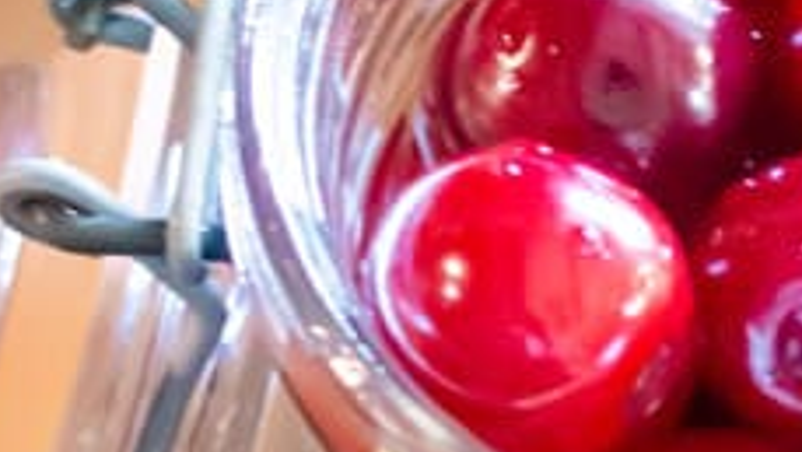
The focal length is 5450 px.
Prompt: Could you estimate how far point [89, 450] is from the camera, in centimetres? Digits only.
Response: 38.7

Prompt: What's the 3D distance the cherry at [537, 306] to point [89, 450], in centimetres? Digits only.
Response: 4.7

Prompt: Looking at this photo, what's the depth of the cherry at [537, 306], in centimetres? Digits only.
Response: 35.7

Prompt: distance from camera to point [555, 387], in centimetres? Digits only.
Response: 35.8

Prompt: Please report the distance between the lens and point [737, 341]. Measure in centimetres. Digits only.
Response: 37.0

